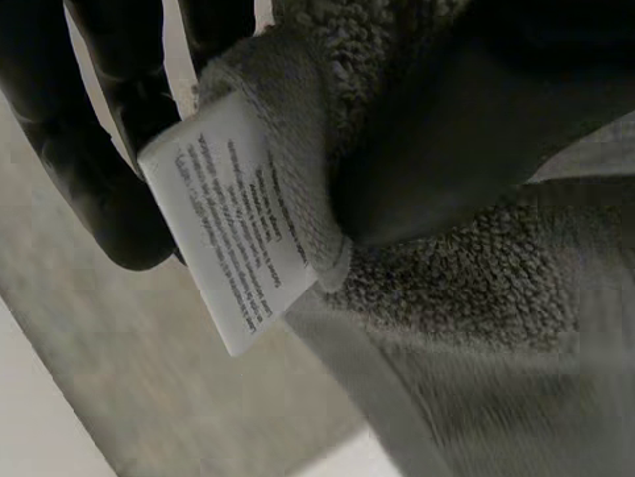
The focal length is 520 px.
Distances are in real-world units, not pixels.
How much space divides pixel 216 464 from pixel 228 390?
0.102m

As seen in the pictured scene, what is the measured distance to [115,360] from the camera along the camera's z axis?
2.182 ft

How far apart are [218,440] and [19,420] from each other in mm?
253

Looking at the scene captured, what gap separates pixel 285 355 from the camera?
698 mm

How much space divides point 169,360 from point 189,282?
10.8cm

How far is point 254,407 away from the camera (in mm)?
687

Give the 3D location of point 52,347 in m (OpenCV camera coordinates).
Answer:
(-0.352, 0.144, 0.655)

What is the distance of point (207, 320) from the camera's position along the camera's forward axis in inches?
27.01

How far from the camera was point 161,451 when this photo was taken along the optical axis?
2.182ft

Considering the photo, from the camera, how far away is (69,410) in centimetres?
63.4

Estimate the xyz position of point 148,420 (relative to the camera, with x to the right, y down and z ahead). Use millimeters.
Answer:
(-227, 245, 666)

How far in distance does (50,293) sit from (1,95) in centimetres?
27.0

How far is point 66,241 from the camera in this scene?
2.188 feet

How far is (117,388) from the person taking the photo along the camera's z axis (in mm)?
663

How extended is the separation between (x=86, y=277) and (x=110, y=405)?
17.4 cm

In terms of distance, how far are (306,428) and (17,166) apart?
0.524m

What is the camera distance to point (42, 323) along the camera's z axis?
0.655 m

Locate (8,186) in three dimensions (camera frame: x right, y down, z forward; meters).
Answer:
(-0.408, -0.069, 0.662)
